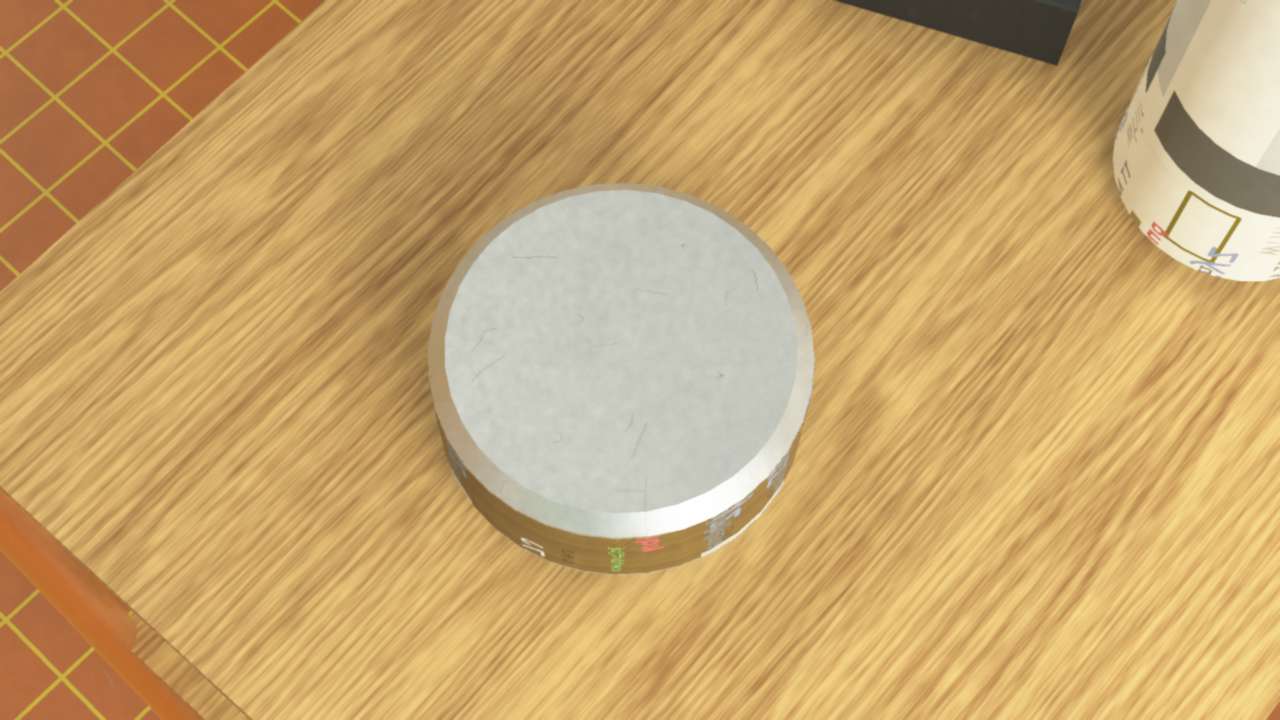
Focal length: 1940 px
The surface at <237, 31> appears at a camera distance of 101.4 cm.
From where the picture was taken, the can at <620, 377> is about 42.0 cm away.
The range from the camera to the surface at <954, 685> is 43.0 cm.
